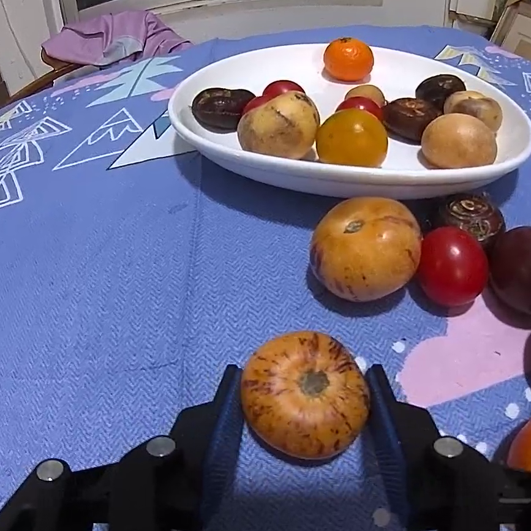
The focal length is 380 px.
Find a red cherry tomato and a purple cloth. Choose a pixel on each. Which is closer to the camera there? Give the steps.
Red cherry tomato: at (453, 268), depth ≈ 14.0 cm
Purple cloth: at (106, 38), depth ≈ 74.0 cm
Compare the depths: 14.0 < 74.0
Closer to the camera: red cherry tomato
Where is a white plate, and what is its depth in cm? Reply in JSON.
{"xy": [399, 71], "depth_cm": 30.9}
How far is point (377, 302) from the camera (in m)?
0.16
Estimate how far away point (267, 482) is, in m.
0.11
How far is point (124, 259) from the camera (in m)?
0.18
